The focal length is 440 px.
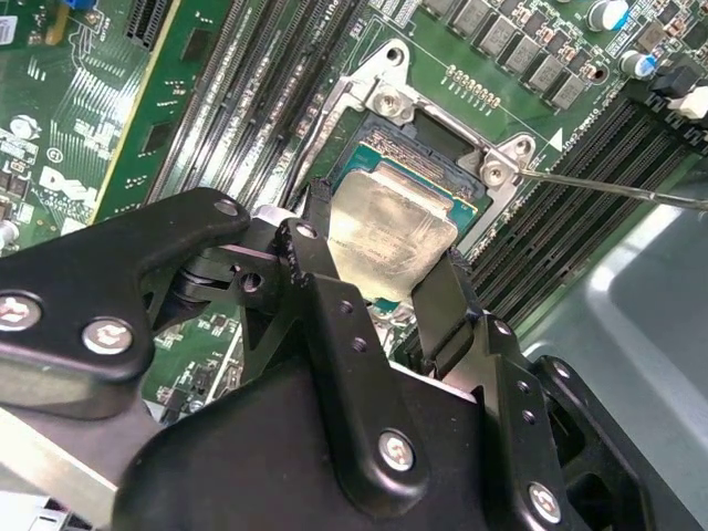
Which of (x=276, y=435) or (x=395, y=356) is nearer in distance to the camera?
(x=276, y=435)

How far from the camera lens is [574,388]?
0.351ft

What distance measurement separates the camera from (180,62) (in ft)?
0.388

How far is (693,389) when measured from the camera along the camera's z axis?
13.5cm

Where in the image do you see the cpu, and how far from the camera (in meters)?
(398, 221), 0.146 meters

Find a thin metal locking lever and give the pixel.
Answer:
(620, 191)

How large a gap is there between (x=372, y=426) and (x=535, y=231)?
0.134m

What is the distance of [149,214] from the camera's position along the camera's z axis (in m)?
0.091

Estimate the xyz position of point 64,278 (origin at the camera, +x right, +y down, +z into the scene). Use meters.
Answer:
(-0.044, 0.002, 0.066)

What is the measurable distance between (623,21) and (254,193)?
0.128 metres

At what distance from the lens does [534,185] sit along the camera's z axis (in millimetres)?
164

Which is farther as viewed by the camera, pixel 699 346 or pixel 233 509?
pixel 699 346

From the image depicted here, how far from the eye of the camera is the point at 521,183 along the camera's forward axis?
163mm

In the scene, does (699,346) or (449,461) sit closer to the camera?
(449,461)

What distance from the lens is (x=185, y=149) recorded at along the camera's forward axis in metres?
0.148

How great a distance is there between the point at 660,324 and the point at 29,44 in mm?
214

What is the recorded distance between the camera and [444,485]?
0.069 m

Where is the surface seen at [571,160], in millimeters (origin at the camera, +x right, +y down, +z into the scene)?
(79, -37, 157)

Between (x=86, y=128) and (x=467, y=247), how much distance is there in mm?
144
